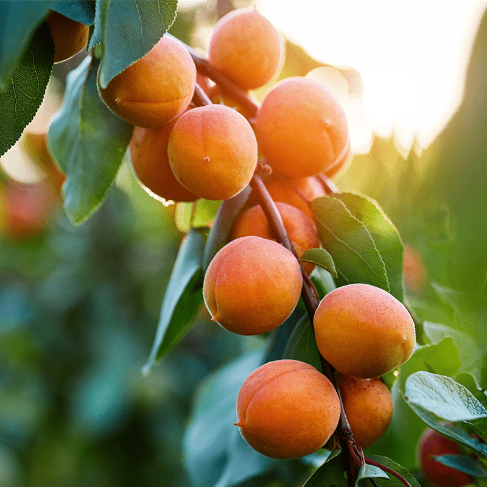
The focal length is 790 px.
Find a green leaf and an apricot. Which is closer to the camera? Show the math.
Green leaf: at (86, 143), depth: about 39.1 cm
Apricot: at (287, 409), depth: about 30.7 cm
Compare the depths: 30.7 < 39.1
Closer to the camera: apricot
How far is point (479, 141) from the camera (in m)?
0.25
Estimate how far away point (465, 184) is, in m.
0.24
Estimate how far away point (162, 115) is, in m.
0.34
